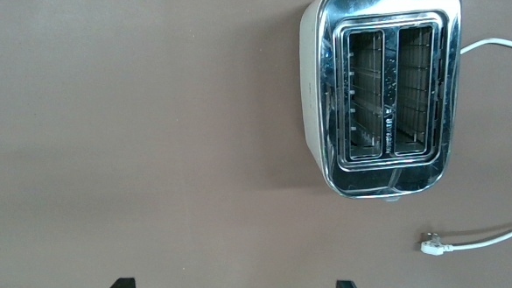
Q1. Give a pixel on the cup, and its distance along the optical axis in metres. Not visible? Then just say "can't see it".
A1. can't see it

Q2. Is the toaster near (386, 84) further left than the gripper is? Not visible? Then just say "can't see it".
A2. no

